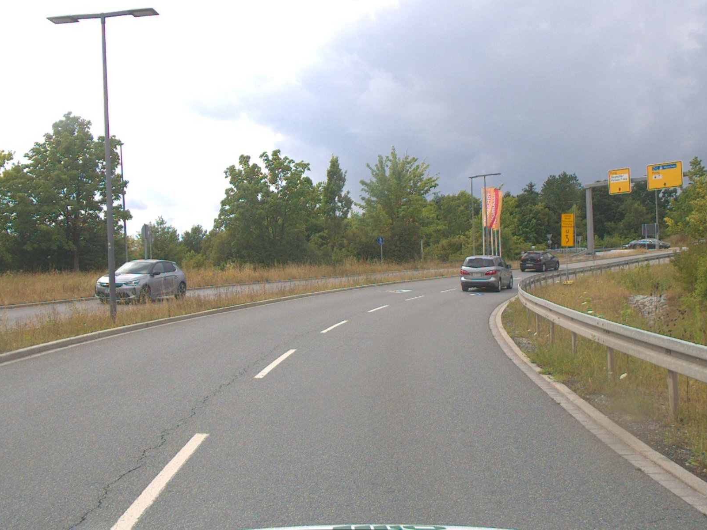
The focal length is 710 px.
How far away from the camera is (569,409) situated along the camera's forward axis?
7.66 m

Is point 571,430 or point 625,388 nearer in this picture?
point 571,430

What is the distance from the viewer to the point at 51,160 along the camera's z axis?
42057 millimetres

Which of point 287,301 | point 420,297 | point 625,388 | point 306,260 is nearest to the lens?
point 625,388

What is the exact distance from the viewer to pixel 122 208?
4606 cm

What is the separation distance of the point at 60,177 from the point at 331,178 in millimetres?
17309

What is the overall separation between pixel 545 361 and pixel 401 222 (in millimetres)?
51683

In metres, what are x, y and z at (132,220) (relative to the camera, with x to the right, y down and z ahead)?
(-14.08, -2.69, 45.43)

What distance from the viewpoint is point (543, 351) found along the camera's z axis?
10822mm

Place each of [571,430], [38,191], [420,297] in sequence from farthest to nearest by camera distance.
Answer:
[38,191] → [420,297] → [571,430]

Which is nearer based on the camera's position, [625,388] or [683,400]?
[683,400]

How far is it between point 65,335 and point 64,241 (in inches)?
1307

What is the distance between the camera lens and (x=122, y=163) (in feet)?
150

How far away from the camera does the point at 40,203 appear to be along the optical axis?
42.3 m

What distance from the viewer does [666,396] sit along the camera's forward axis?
7.52 m

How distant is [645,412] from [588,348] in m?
2.97

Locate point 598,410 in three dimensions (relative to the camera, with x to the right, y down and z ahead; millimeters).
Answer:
(2579, 1459, 7528)

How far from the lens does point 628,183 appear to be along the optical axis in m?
63.4

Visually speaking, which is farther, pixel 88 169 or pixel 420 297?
pixel 88 169

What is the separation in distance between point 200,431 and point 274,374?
310 cm

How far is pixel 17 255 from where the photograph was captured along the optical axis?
44.2 m

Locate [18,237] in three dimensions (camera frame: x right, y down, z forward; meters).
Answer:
(-21.56, -1.67, 45.84)

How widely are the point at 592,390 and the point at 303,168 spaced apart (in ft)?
147
